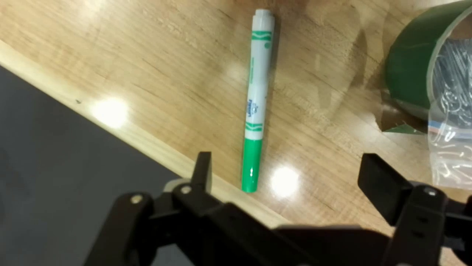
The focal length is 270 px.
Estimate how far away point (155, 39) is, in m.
0.209
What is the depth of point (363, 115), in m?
0.212
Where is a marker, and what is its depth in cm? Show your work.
Pixel: (257, 103)
Edges: (247, 100), (266, 102)
Span in pixels = √((266 − 247)² + (102 − 100)²) = 19 px
Physical span ≈ 1.5 cm
Depth = focal length × physical span ÷ span in pixels = 270 × 1.5 ÷ 19 = 21.3 cm
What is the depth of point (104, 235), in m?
0.087
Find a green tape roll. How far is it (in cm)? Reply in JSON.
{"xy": [409, 70], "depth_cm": 16.9}
